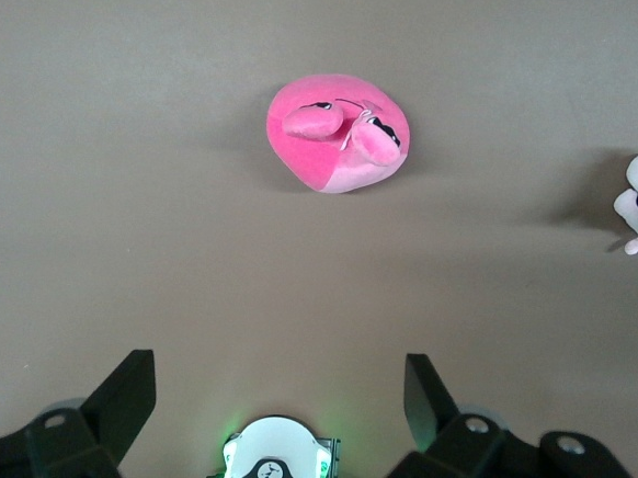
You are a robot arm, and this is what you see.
Checking: how far is the pink toy at (337, 129) from my camera right now in millimetres?
420 mm

how do i move the hand so it points straight at the pink toy at (337, 129), left/right and up/down
(Unit: millimetres)
right 40 mm / up 128 mm

